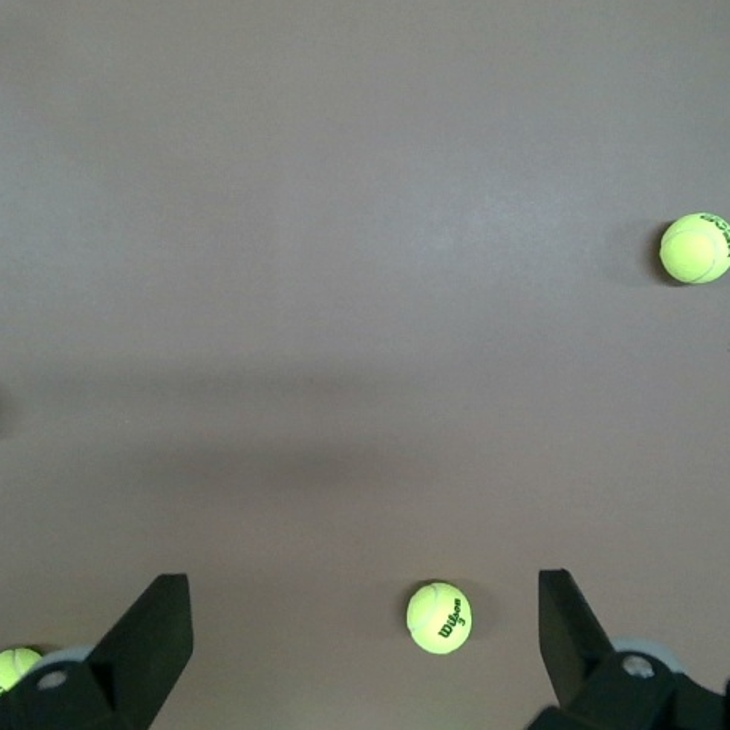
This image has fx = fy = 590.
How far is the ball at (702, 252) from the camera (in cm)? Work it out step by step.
Physical size ≈ 6.6 cm
Endpoints: (673, 223), (723, 273)
Size in the image = sqrt((723 - 673)^2 + (273 - 223)^2) = 71 px
Distance from the camera = focal length * physical size / size in the image = 590 * 6.6 / 71 = 54.8 cm
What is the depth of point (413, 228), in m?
0.598
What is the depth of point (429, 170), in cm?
59.1
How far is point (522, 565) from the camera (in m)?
0.650
